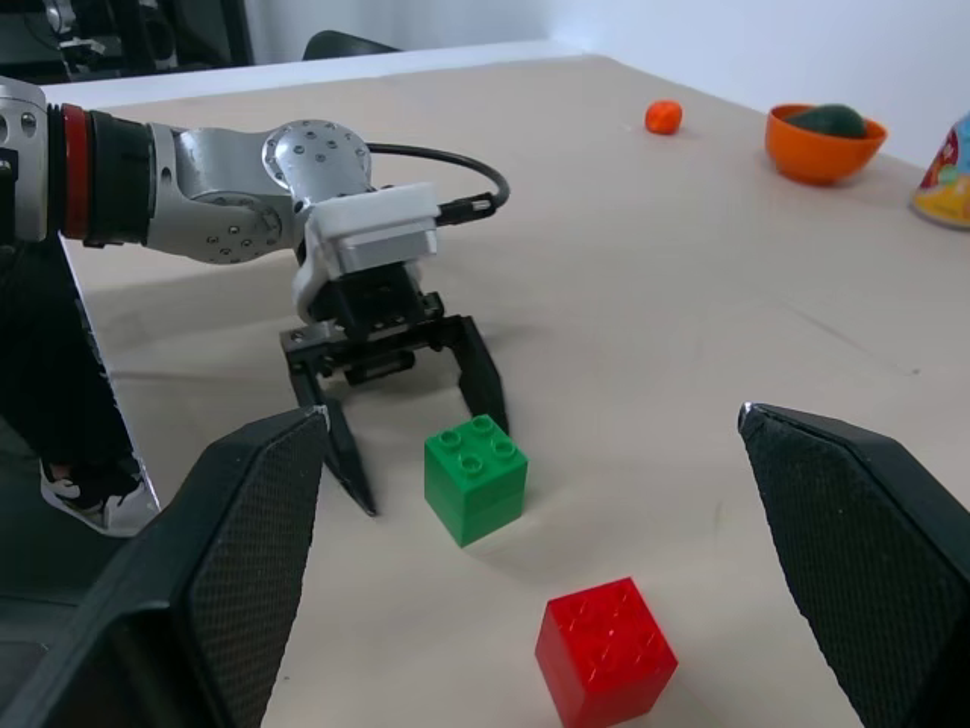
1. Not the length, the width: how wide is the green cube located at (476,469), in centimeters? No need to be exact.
4 cm.
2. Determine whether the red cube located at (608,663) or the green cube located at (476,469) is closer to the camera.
The red cube.
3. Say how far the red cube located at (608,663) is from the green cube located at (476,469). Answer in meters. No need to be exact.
0.08 m.
